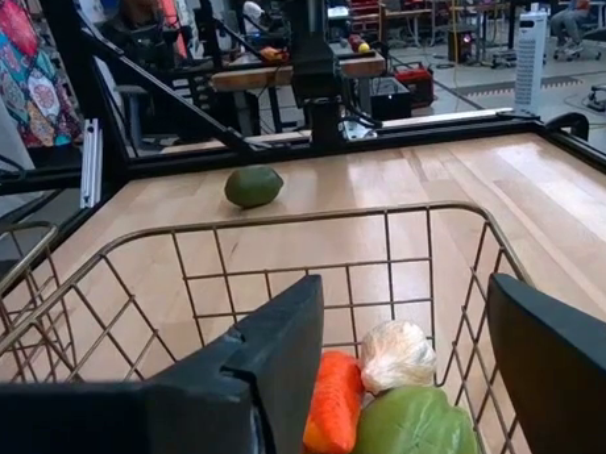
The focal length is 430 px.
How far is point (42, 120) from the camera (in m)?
3.53
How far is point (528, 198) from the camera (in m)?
0.54
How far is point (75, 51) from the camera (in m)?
0.64
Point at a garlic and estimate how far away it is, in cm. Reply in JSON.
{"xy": [398, 354], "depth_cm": 22.3}
